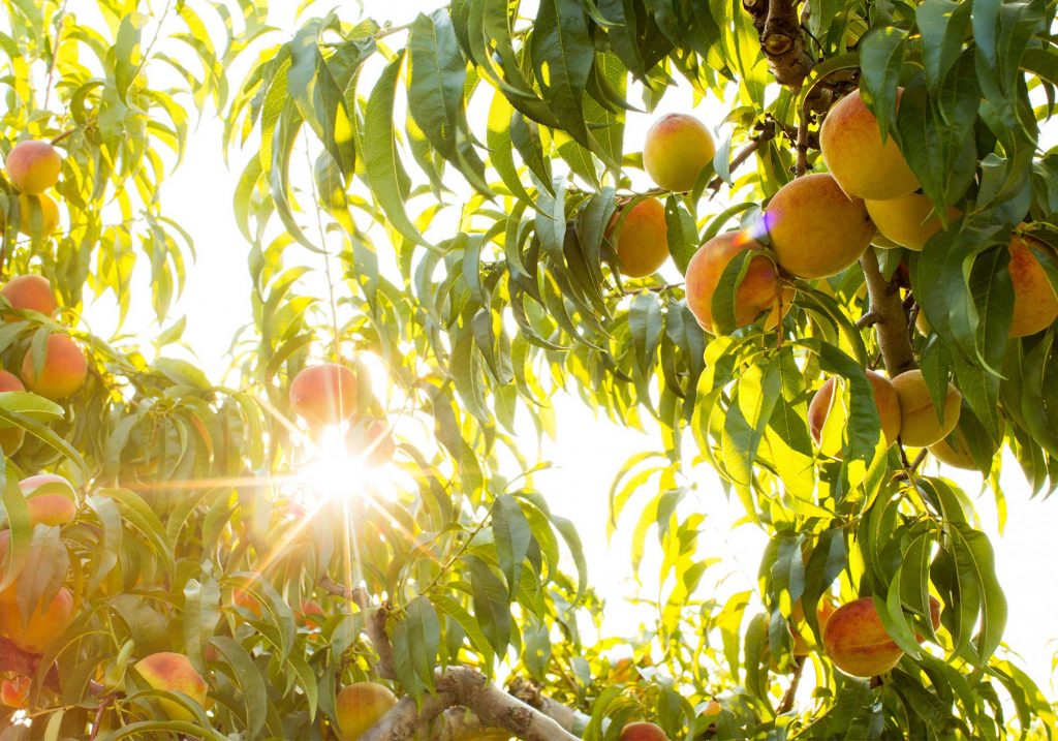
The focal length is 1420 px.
> Jaw opening for the ripe peach located at column 865, row 639?
2.3 inches
> Give me the range from the camera to the ripe peach located at column 865, row 639.
42.2 inches
